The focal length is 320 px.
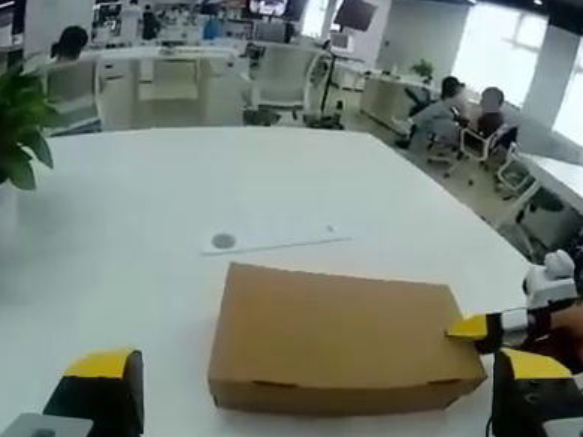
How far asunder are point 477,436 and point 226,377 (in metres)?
0.34

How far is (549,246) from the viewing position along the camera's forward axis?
6.735 feet

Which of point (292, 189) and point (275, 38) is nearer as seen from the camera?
point (292, 189)

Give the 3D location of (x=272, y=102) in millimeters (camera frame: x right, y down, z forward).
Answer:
(-160, -937, 2440)

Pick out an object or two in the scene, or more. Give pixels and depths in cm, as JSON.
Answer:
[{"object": "white table", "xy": [100, 273], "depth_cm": 43.1}, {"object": "thin white strip", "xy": [265, 244], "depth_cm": 56.1}, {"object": "shut brown cardboard shoe box", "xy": [340, 340], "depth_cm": 30.5}]

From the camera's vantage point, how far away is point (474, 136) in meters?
2.84

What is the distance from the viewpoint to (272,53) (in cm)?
217.6

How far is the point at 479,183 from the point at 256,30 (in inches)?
120.90

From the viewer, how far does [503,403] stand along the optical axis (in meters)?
0.07

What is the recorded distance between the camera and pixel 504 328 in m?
0.29

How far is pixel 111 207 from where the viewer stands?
0.57 meters

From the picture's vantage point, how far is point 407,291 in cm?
37.9

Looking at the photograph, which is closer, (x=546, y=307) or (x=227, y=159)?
(x=546, y=307)

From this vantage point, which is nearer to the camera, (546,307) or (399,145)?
(546,307)

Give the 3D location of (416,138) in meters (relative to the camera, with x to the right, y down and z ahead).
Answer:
(1.481, -0.960, 3.480)

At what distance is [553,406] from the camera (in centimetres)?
5.3

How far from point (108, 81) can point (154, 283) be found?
2969 millimetres

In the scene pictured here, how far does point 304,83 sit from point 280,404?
8.377 ft
